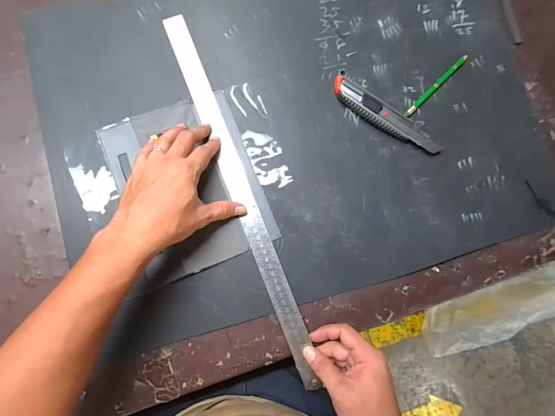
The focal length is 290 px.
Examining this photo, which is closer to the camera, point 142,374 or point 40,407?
point 40,407

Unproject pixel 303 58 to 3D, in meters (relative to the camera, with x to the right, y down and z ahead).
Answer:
(0.038, -0.214, 0.419)

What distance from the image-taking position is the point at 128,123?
1.267 ft

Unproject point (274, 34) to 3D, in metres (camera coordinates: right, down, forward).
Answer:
(-0.005, -0.250, 0.421)

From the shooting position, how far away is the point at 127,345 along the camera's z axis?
0.364 meters

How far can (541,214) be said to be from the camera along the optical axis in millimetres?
412

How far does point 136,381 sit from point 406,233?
39.3 centimetres

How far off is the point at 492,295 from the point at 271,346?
1.133 metres

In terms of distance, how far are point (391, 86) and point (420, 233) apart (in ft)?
0.703

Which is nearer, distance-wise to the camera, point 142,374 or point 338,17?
point 142,374

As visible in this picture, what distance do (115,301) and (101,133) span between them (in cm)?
23.4

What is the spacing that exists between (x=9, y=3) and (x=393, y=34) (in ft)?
1.754

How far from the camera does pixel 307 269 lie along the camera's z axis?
1.270 ft

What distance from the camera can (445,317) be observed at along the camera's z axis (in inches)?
45.05

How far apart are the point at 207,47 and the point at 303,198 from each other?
0.249 metres

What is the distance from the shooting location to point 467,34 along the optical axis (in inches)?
17.50

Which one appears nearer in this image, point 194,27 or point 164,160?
point 164,160

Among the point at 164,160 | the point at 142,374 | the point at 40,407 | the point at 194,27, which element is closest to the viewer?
the point at 40,407

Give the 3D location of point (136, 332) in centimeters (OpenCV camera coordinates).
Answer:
(-17.6, 15.6, 36.6)

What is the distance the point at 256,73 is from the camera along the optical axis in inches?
16.23

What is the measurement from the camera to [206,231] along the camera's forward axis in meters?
0.377

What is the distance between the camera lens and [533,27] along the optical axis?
1.519 ft

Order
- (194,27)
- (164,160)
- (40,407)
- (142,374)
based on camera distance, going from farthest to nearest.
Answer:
1. (194,27)
2. (142,374)
3. (164,160)
4. (40,407)
